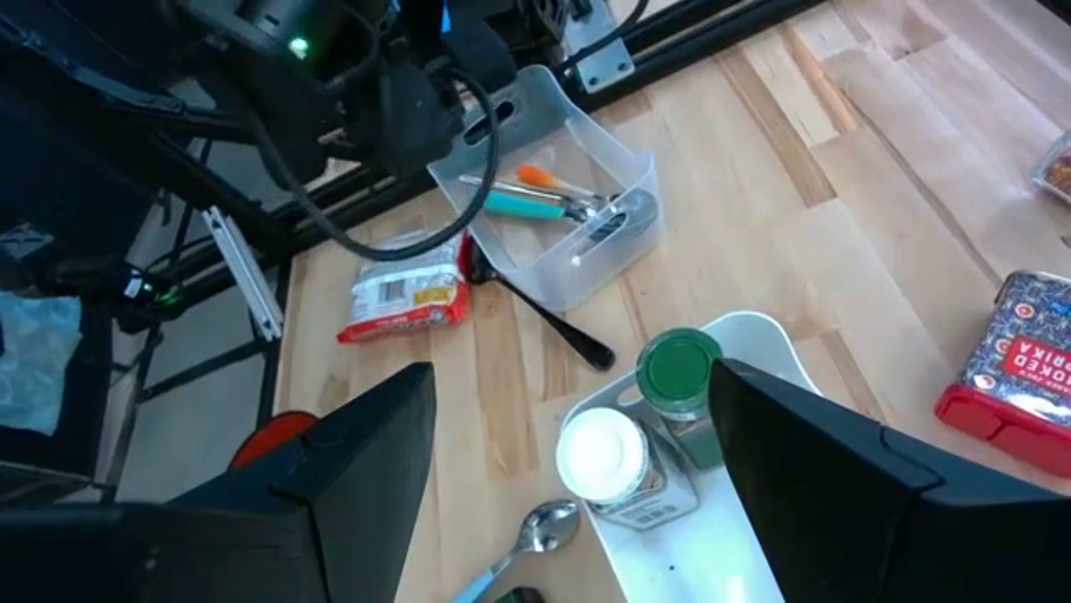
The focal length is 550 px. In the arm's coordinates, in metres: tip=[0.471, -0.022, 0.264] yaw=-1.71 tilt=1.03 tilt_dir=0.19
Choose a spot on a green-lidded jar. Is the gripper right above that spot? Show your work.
Green-lidded jar: at (680, 369)
Spot straight below the gripper: (768, 561)
Offset right in the picture ≈ -0.010 m
Offset up in the picture ≈ 0.072 m
Picture right, in the arm's axes = (cos(yaw), sin(yaw)) = (cos(-1.71), sin(-1.71)) = (-0.139, -0.990)
Picture up, in the arm's axes = (-sin(yaw), cos(yaw)) = (0.990, -0.139)
Move = offset right · picture right + offset up · picture up = -0.010 · (-0.139, -0.990) + 0.072 · (0.990, -0.139) = (0.073, 0.000) m
Target = tip + move = (0.471, -0.022) + (0.073, 0.000) = (0.544, -0.022) m
Length of the move = √(0.073² + 0.000²) = 0.073 m
Lined up (within 0.02 m)? 0.073 ≥ 0.02, so no
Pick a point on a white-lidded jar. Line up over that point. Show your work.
White-lidded jar: at (598, 453)
Spot straight below the gripper: (768, 561)
Offset right in the picture ≈ -0.055 m
Offset up in the picture ≈ 0.038 m
Picture right, in the arm's axes = (cos(yaw), sin(yaw)) = (cos(-1.71), sin(-1.71)) = (-0.139, -0.990)
Picture up, in the arm's axes = (-sin(yaw), cos(yaw)) = (0.990, -0.139)
Move = offset right · picture right + offset up · picture up = -0.055 · (-0.139, -0.990) + 0.038 · (0.990, -0.139) = (0.045, 0.049) m
Target = tip + move = (0.471, -0.022) + (0.045, 0.049) = (0.516, 0.027) m
Length of the move = √(0.045² + 0.049²) = 0.067 m
Lined up to begin with (within 0.02 m)? 0.067 ≥ 0.02, so no
